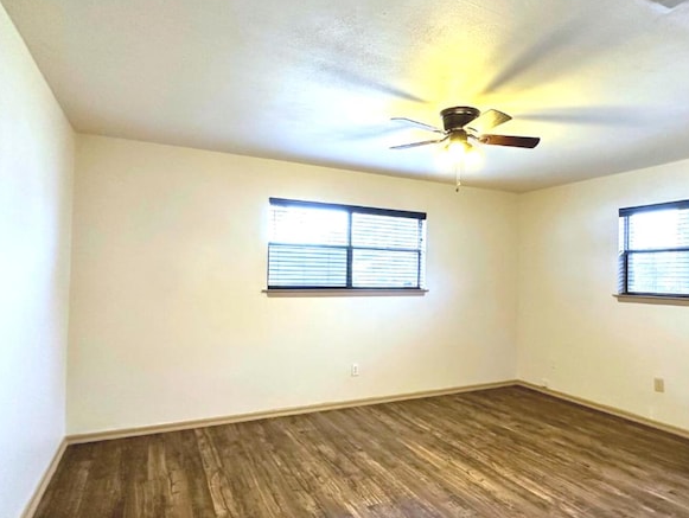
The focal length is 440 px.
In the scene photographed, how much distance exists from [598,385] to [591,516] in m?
2.44

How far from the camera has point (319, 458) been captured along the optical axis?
129 inches

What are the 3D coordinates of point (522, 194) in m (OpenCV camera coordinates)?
(2.31, -0.83, 5.62)

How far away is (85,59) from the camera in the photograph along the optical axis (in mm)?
2264

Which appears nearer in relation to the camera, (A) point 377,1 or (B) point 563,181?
(A) point 377,1

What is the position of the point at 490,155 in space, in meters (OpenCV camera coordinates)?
(1.29, -0.91, 3.83)

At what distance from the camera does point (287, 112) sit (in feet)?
9.57

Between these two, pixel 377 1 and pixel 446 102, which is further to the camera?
pixel 446 102

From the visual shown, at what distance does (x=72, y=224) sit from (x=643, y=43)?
3888mm

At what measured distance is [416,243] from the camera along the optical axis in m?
5.06

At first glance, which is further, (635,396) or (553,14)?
(635,396)

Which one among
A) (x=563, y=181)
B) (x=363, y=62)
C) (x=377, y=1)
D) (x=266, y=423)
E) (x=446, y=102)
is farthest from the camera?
(x=563, y=181)

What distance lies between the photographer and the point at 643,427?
4.02 meters

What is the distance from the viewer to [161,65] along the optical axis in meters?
2.30

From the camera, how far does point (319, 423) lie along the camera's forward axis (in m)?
4.03

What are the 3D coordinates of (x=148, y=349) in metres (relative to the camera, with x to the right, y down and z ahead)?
(-1.66, 0.76, 3.76)

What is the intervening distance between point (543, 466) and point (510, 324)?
2626 millimetres

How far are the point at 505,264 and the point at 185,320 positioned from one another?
153 inches

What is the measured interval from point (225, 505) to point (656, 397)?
12.8 ft

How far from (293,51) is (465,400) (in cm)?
413

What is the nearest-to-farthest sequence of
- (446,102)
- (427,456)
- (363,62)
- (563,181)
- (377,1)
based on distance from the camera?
(377,1)
(363,62)
(446,102)
(427,456)
(563,181)

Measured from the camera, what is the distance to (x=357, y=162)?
168 inches

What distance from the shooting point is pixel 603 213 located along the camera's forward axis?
15.1 feet
